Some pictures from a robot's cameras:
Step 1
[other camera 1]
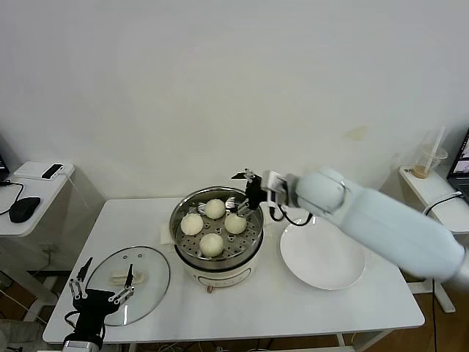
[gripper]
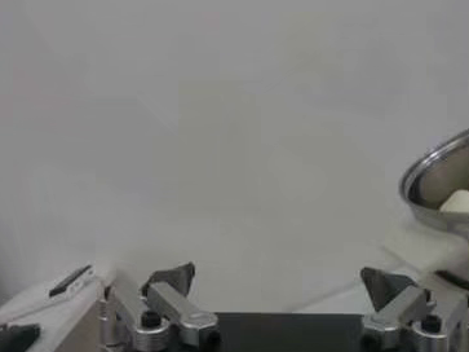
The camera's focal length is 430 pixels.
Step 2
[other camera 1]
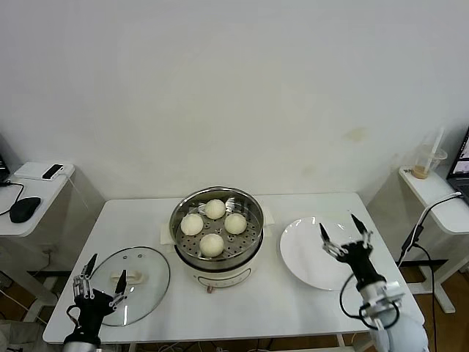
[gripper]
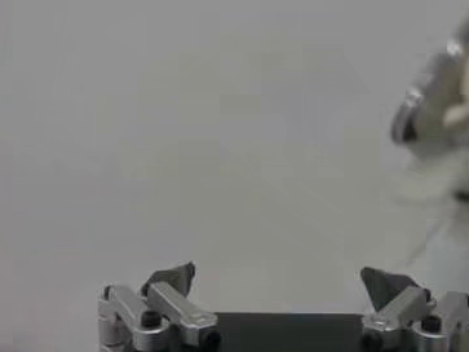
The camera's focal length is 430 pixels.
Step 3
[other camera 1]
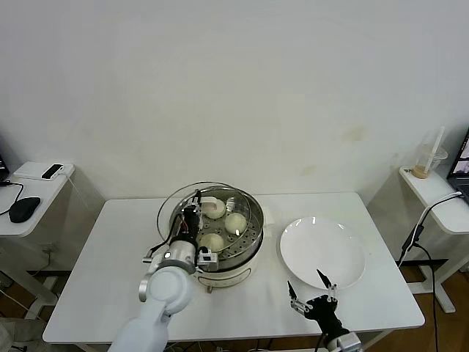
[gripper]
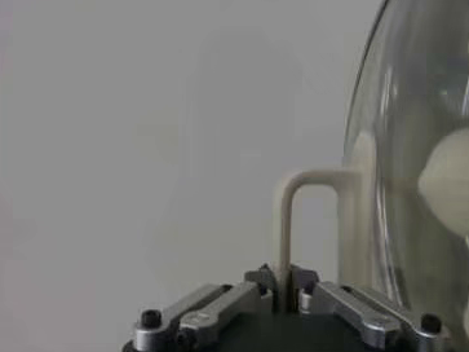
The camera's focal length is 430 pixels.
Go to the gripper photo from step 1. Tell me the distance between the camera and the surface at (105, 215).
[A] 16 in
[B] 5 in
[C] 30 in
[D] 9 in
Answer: [C]
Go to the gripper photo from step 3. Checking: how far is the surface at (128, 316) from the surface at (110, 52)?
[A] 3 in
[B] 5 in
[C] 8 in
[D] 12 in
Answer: [D]
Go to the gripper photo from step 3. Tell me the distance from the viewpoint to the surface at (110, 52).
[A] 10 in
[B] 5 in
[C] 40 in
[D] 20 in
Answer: [D]
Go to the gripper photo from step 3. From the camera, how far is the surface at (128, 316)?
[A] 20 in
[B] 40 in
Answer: [A]
